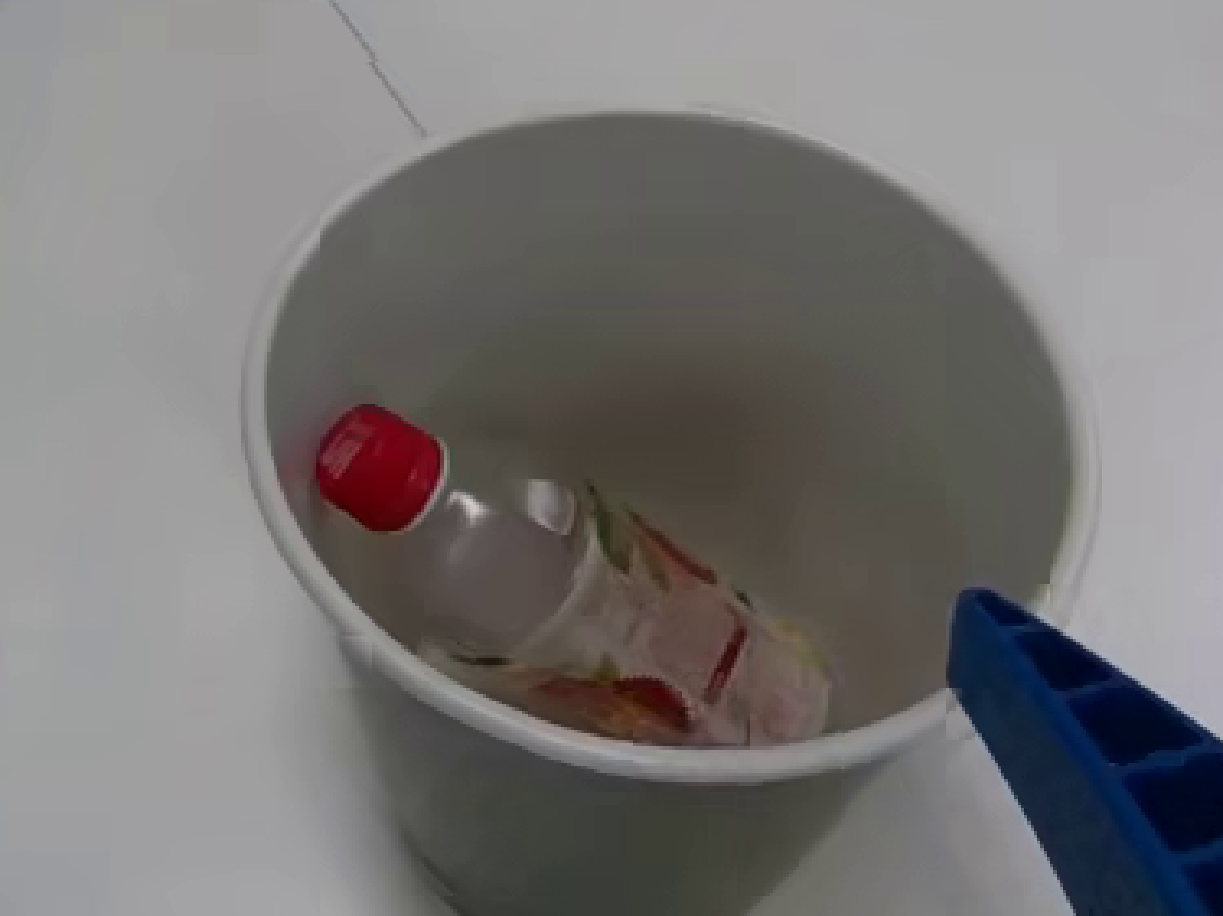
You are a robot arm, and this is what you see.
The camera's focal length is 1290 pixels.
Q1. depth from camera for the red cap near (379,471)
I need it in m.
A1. 0.367

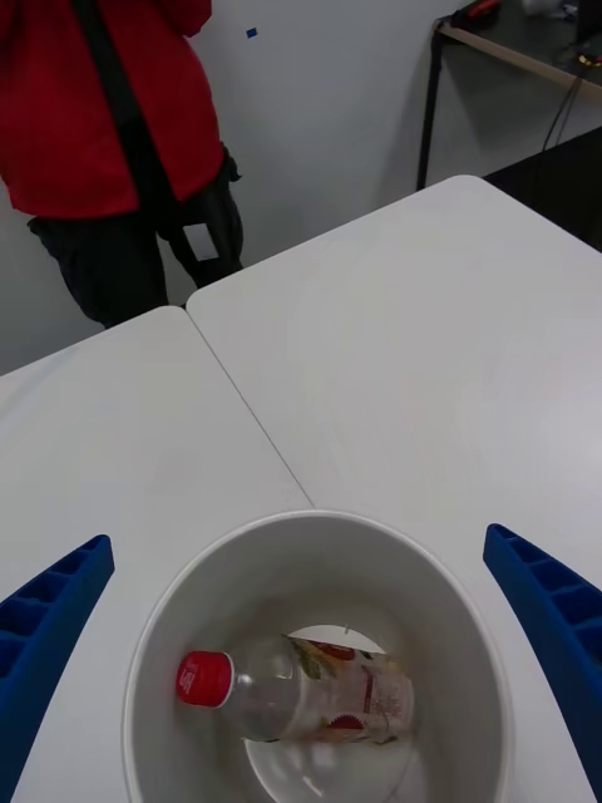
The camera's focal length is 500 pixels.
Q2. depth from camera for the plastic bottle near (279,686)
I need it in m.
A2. 0.329

